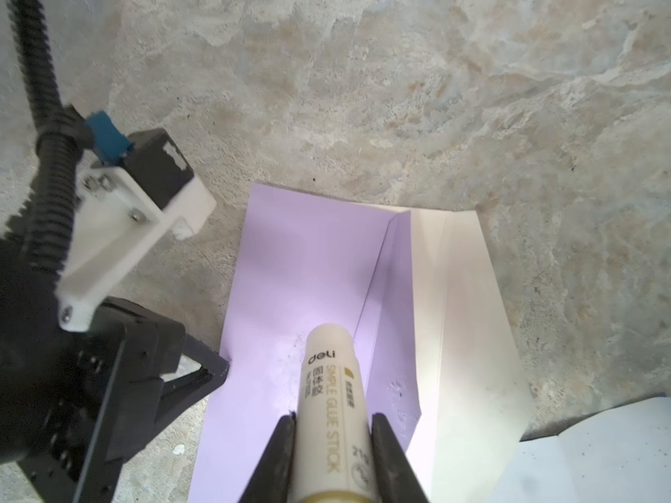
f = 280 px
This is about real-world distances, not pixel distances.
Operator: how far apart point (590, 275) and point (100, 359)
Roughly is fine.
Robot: 29 centimetres
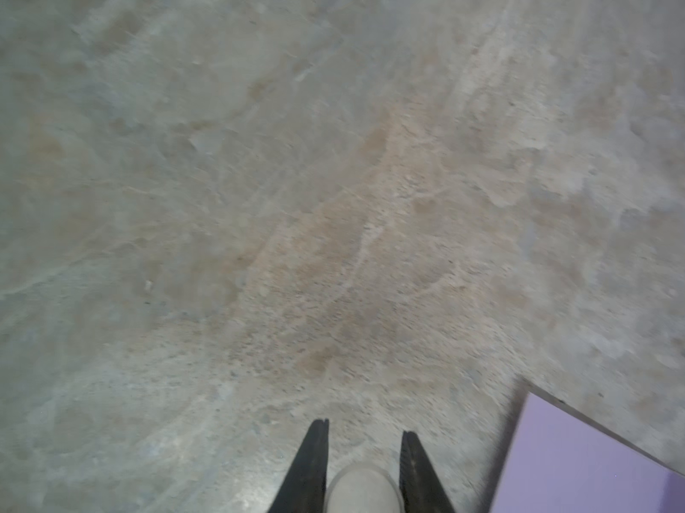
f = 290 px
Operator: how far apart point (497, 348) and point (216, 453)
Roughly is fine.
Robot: 16 centimetres
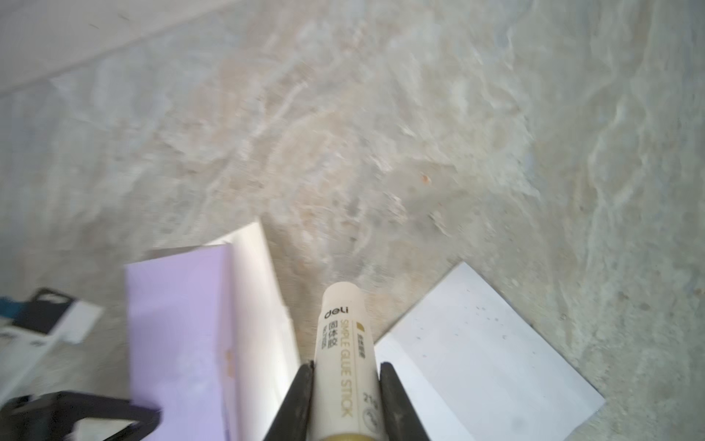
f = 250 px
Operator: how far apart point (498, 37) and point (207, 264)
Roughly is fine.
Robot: 38 centimetres
